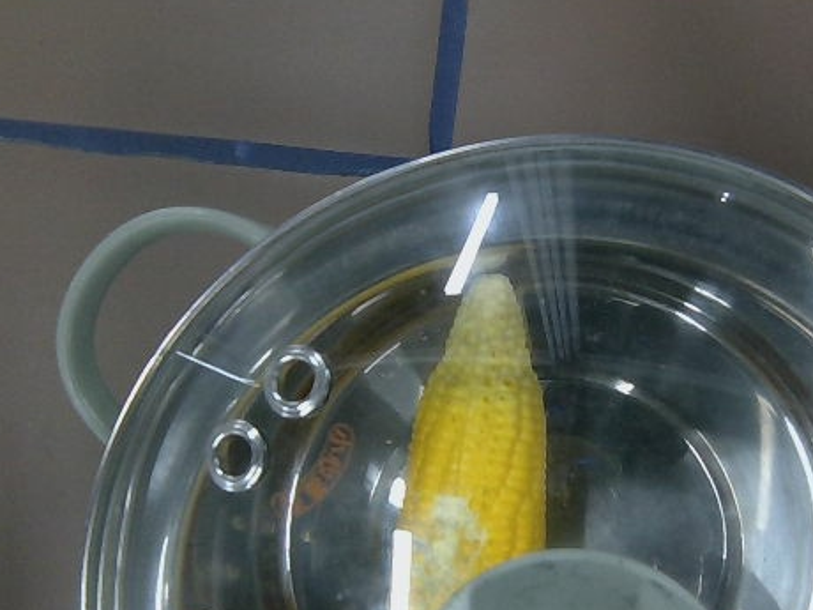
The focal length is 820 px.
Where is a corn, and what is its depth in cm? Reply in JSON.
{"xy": [471, 515], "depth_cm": 24.0}
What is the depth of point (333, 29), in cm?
32.3
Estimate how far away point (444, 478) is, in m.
0.242
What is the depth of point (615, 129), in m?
0.323
